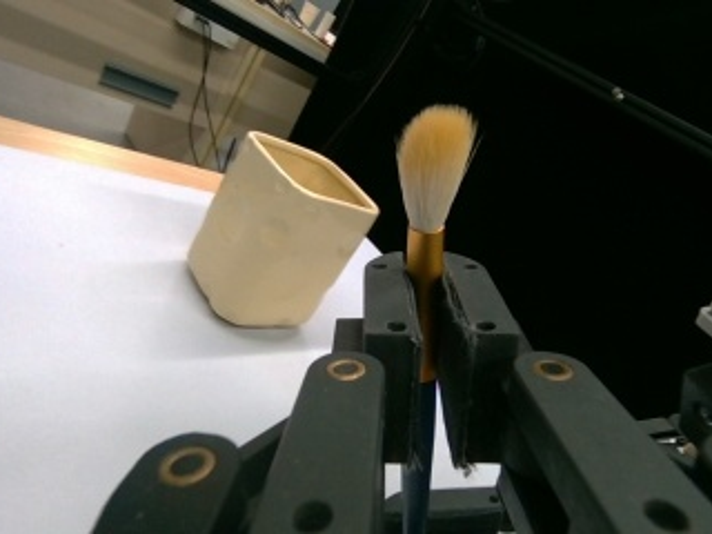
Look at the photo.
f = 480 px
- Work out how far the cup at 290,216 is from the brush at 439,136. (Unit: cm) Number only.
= 20.4
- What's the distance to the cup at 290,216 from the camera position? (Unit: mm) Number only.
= 281
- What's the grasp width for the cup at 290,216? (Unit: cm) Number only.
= 9.5
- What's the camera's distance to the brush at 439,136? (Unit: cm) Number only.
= 8.5
